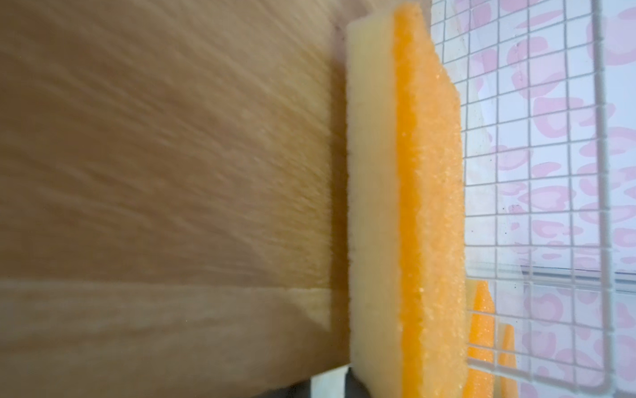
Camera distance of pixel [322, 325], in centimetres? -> 8.3
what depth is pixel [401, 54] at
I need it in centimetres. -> 8.3
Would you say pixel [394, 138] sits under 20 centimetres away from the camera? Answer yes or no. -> yes
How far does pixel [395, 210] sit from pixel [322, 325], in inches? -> 1.4
